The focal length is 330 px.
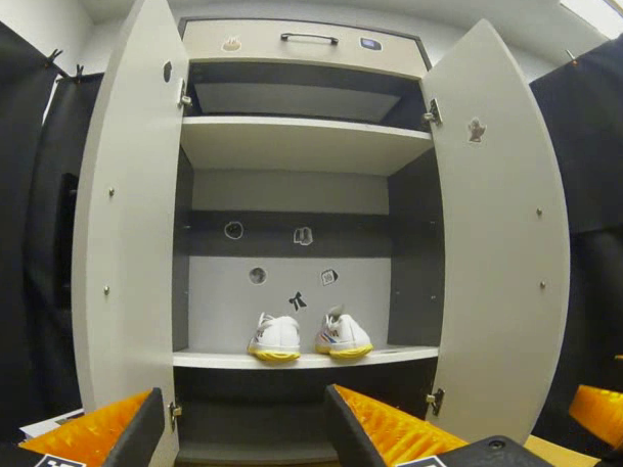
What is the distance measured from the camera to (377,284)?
0.800 meters

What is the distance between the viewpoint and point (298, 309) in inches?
29.98

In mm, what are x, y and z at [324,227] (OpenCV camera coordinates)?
(33, -17, 794)

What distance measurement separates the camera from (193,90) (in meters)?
0.614

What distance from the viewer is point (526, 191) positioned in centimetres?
34.9

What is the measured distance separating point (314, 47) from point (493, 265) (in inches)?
22.01

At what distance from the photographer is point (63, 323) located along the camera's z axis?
731mm

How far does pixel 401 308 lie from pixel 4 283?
3.494 ft

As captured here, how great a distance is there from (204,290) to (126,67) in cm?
59.5

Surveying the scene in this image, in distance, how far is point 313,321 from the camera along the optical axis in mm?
764

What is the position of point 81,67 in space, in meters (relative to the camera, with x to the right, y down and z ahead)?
(-0.862, -0.780, 0.895)

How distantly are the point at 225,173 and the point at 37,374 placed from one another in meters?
0.912

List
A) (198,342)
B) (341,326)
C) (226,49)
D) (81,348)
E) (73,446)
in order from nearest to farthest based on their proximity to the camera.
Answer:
1. (73,446)
2. (81,348)
3. (341,326)
4. (226,49)
5. (198,342)

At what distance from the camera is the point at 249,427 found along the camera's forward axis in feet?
1.712

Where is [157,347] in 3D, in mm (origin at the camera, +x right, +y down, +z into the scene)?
(-203, 175, 376)

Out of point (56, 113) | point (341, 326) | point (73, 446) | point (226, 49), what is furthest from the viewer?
point (56, 113)

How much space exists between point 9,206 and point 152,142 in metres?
0.712

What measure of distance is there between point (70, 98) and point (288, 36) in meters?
0.895

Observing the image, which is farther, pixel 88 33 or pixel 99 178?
pixel 88 33

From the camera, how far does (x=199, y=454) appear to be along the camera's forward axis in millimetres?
402

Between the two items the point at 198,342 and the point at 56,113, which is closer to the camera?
the point at 198,342

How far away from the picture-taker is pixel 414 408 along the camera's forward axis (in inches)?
21.20
